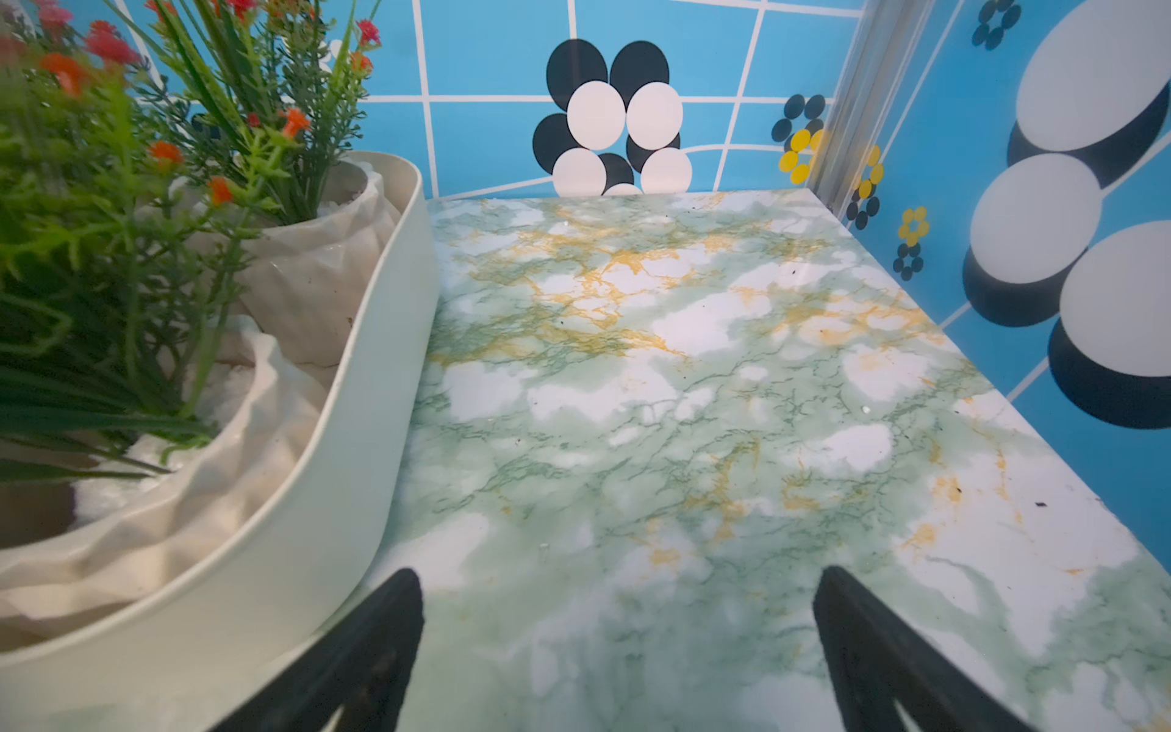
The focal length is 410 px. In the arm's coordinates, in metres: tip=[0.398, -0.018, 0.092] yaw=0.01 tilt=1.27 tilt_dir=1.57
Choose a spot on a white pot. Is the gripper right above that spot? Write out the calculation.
White pot: pixel (258, 596)
Spot straight below the gripper: (600, 673)
Gap right in the picture ≈ -0.098 m
Gap up in the picture ≈ 0.005 m
Picture right, in the arm's axes = (cos(yaw), sin(yaw)) = (cos(0.01), sin(0.01)) = (1.000, 0.010)
Picture up, in the arm's axes = (-sin(yaw), cos(yaw)) = (-0.010, 1.000)
Move = gap right × picture right + gap up × picture up = -0.098 × (1.000, 0.010) + 0.005 × (-0.010, 1.000) = (-0.098, 0.004) m
Goal = tip + move = (0.398, -0.018) + (-0.098, 0.004) = (0.300, -0.014) m
Length of the move = √((-0.098)² + 0.004²) = 0.098 m
Lined up (within 0.02 m)? 0.098 ≥ 0.02, so no
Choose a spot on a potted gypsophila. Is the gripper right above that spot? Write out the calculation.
Potted gypsophila: pixel (262, 77)
Spot straight below the gripper: (600, 673)
Gap right in the picture ≈ -0.156 m
Gap up in the picture ≈ 0.171 m
Picture right, in the arm's axes = (cos(yaw), sin(yaw)) = (cos(0.01), sin(0.01)) = (1.000, 0.010)
Picture up, in the arm's axes = (-sin(yaw), cos(yaw)) = (-0.010, 1.000)
Move = gap right × picture right + gap up × picture up = -0.156 × (1.000, 0.010) + 0.171 × (-0.010, 1.000) = (-0.158, 0.169) m
Goal = tip + move = (0.398, -0.018) + (-0.158, 0.169) = (0.240, 0.151) m
Length of the move = √((-0.158)² + 0.169²) = 0.231 m
Lined up (within 0.02 m)? 0.231 ≥ 0.02, so no
